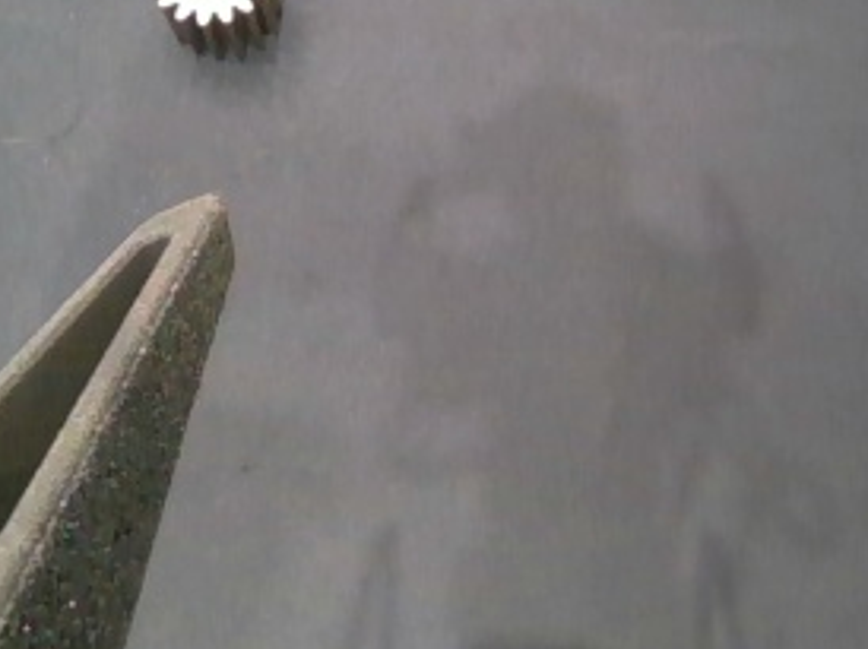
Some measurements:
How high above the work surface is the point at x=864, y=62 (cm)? 0.0 cm.
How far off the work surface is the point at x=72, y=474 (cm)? 26.5 cm.
